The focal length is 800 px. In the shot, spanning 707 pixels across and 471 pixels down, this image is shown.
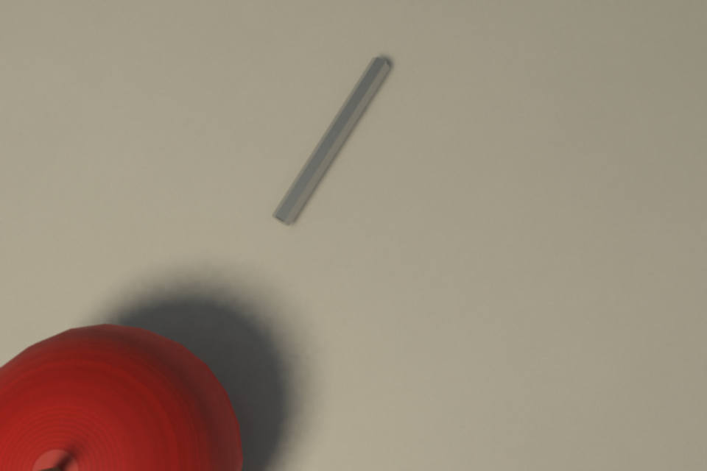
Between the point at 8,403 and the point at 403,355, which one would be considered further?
the point at 403,355

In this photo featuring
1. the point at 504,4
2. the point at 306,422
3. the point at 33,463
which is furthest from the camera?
the point at 504,4

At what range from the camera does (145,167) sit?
22.3 centimetres

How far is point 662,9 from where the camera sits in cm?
23.1

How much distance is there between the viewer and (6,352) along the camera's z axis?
0.700ft

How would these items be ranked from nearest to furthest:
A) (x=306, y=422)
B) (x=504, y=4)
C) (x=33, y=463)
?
(x=33, y=463), (x=306, y=422), (x=504, y=4)

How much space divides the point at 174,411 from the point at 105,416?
0.014 m

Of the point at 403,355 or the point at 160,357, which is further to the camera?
the point at 403,355

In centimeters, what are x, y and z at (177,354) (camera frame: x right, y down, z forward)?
(-3.9, 2.6, 17.6)

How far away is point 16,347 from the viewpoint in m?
0.214

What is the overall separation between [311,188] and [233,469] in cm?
7.9

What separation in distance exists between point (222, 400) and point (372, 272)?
59 millimetres

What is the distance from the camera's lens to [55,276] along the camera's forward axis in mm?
217

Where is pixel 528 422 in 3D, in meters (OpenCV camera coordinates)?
(0.046, 0.049, 0.208)

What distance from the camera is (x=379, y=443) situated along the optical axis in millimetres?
207

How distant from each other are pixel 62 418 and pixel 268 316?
7.0 cm

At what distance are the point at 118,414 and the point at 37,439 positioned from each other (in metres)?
0.016

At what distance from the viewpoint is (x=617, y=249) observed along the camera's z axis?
0.216 meters

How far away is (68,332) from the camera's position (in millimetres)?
175

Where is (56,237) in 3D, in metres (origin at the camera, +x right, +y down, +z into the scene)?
(-0.082, 0.001, 0.220)

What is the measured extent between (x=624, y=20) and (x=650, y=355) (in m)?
0.096
